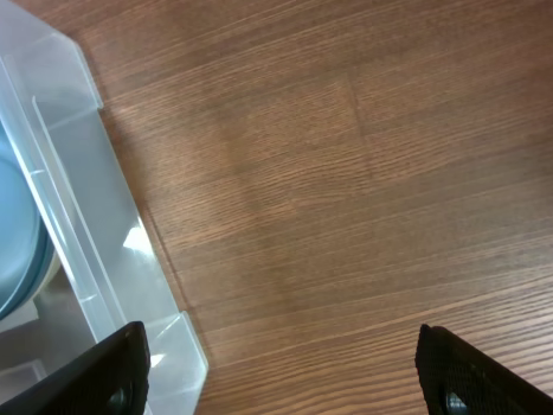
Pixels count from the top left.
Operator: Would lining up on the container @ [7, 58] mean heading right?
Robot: no
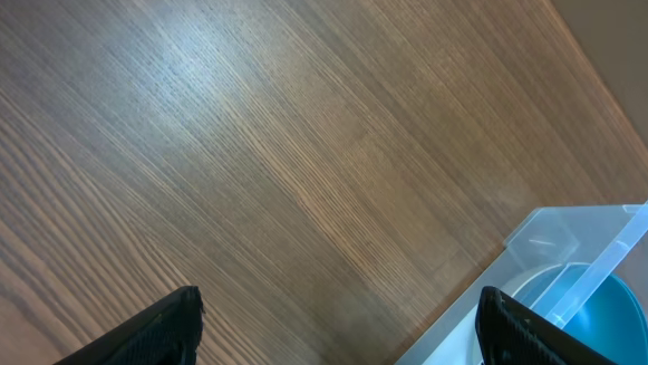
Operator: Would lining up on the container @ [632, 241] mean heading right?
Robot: yes
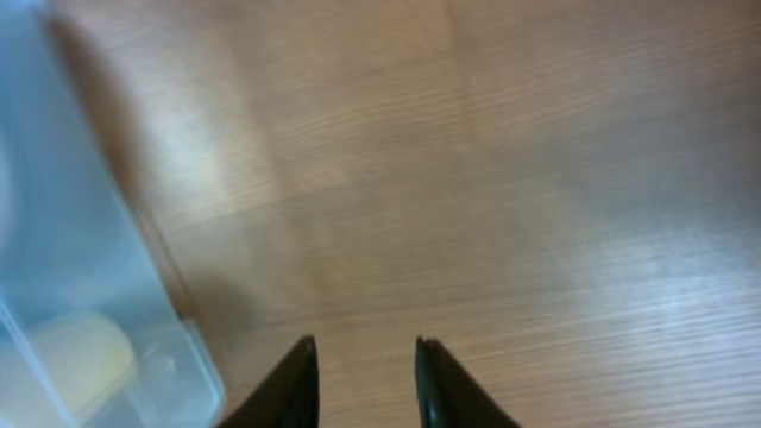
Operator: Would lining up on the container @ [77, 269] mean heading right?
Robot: no
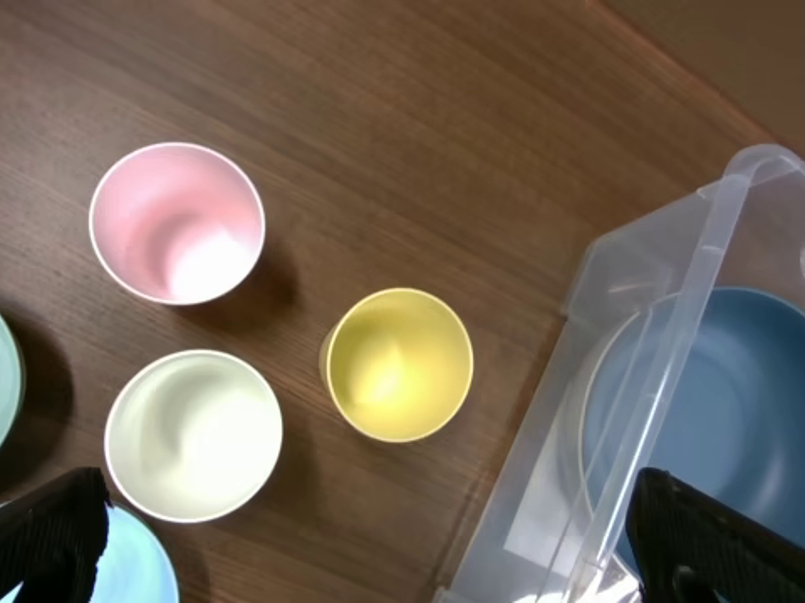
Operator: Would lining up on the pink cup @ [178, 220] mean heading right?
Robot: no
